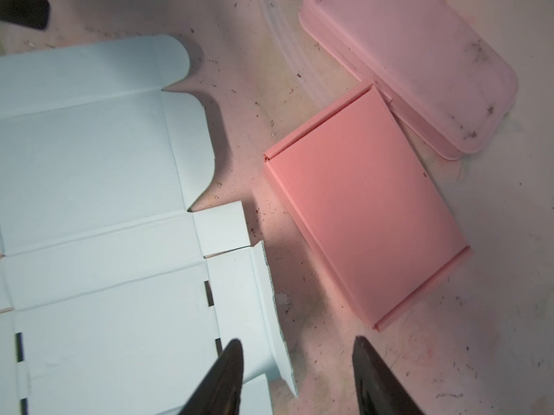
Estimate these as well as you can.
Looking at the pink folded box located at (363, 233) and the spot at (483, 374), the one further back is the spot at (483, 374).
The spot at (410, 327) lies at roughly 21.2 centimetres from the camera.
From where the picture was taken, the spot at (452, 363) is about 21.2 centimetres away.
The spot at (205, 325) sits 20.2 centimetres from the camera.
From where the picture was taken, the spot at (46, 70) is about 21.2 centimetres away.
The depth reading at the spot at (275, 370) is 20.2 centimetres.
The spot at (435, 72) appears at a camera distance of 19.7 centimetres.
